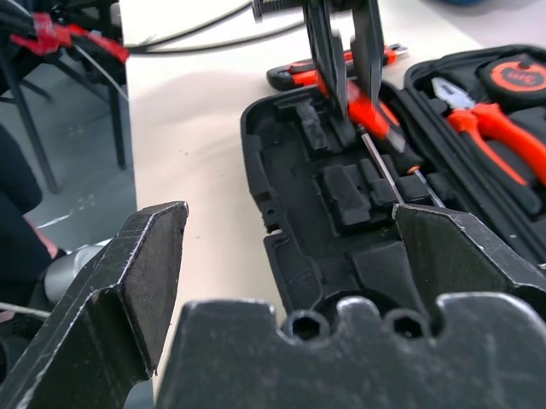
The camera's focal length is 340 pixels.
Based on this photo, what's the distance between point (363, 180) and point (459, 100) in centimetres? Digits only. 11.8
In three-dimensional space, how far apart are point (150, 343) and point (315, 250) in centimetres? Digits only. 16.4
What distance separates point (519, 237) from the camera in centimetres? Digits only. 20.6
What's the camera's distance to point (52, 323) in centimetres? Digits only. 5.5
Depth to point (363, 180), please. [centimetres] Digits only. 25.5
How far away does point (373, 18) sit from the point where this was shot in centimetres? Digits only. 24.7
Work out how far point (459, 100) is from the camera's viewpoint. [centimetres] Digits only. 28.5
